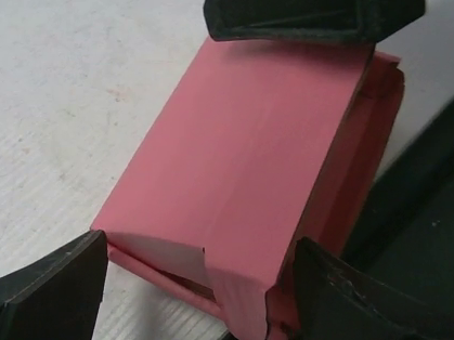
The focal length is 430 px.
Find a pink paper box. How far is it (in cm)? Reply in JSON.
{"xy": [259, 157], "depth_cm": 13.5}
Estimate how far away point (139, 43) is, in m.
0.23
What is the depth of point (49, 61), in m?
0.24
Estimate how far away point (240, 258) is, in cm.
12.0
